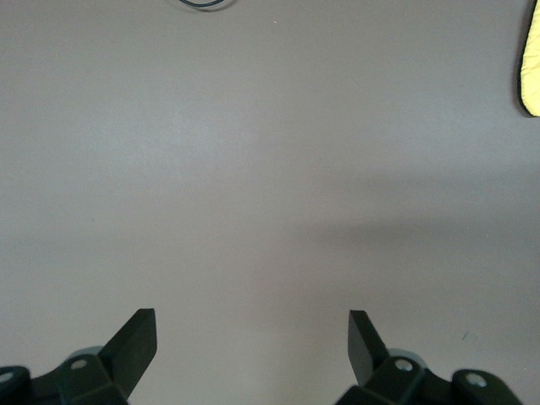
1. Judging from the image, how far is point x=423, y=311 from point x=240, y=165? Report lengths in m. Reply in plain English.
About 0.444 m, straight-line.
2. distance camera point x=317, y=70
Report lengths in m. Reply in plain English.
The depth is 0.564 m.
3. Could you tell me how far apart point x=41, y=105 and point x=261, y=27 really are? Report lengths in m. Reply in plain English.
Straight line: 0.415 m.
4. How far is point x=41, y=105 from where the picture was taken? Report lengths in m. Reply in plain English.
It's roughly 0.582 m from the lens.
5. What is the direct line distance between point x=317, y=70 and point x=424, y=31? Report lengths in m. Reply in plain English.
About 0.192 m apart.
6. I'm checking: point x=261, y=27 further than 0.29 m from the camera?
Yes.
